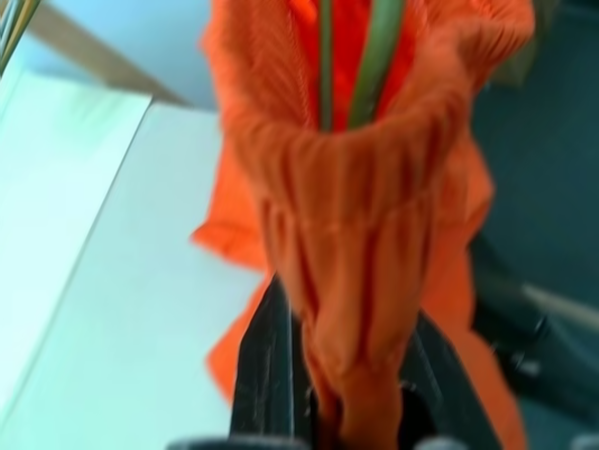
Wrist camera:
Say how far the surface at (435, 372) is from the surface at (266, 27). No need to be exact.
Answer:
3 inches
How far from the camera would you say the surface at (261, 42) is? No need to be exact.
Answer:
3 inches
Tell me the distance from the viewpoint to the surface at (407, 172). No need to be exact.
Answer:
2 inches
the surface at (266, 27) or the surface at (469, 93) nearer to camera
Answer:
the surface at (469, 93)
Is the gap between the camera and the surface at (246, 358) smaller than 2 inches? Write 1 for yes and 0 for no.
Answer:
0
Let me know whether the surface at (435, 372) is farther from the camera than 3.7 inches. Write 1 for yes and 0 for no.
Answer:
0
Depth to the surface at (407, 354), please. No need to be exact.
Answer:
3 inches
